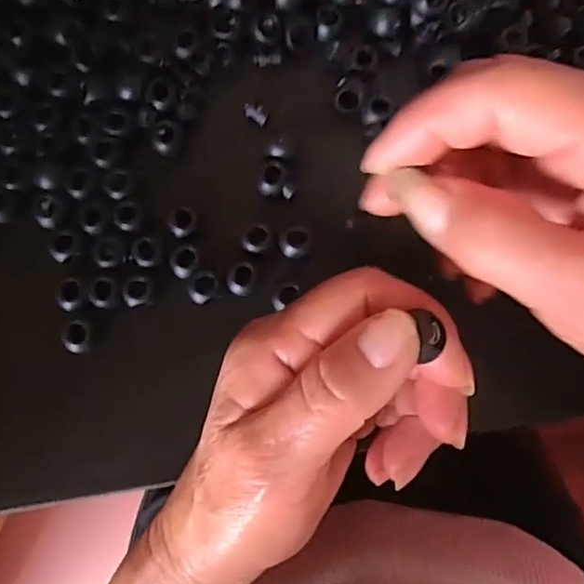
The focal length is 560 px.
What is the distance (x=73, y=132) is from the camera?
0.773 feet

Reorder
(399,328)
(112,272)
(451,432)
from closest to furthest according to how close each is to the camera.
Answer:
(399,328), (451,432), (112,272)

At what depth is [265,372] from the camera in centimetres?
17.0

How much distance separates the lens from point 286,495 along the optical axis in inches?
6.26

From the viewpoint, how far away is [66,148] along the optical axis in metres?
0.237

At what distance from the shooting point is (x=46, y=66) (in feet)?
0.781

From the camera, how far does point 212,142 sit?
24.2 cm

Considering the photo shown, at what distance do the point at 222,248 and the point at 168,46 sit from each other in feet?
0.304

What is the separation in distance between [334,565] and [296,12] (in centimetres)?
27.6

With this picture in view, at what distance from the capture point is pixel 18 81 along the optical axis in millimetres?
237

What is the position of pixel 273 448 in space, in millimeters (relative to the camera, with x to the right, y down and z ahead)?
(-5, 43, 157)

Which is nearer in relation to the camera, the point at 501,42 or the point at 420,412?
the point at 420,412

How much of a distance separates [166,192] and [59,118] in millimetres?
56

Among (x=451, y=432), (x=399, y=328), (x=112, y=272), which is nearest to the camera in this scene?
(x=399, y=328)

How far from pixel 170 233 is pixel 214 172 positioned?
0.033 meters

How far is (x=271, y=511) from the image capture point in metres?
0.162

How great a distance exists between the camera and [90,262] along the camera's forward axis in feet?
0.759

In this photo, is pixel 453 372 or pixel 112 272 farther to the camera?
pixel 112 272

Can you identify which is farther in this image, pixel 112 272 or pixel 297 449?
pixel 112 272

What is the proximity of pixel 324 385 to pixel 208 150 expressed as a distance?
0.131m

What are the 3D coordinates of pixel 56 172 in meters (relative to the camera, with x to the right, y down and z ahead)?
(-0.100, -0.051, 0.235)

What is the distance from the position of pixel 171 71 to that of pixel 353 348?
0.156 m

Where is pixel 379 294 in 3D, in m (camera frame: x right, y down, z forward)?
(0.026, 0.001, 0.170)
